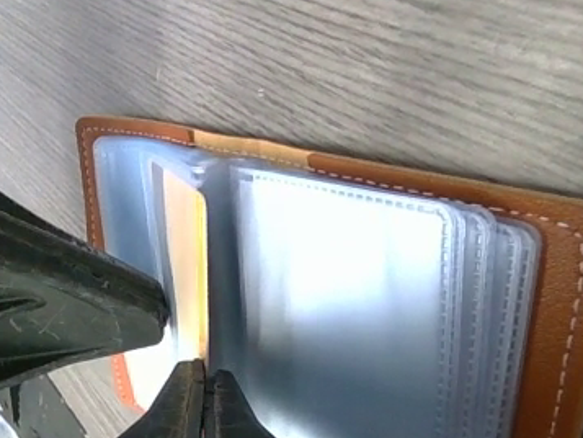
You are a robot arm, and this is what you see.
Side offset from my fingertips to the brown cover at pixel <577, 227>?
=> Right: 5.3 centimetres
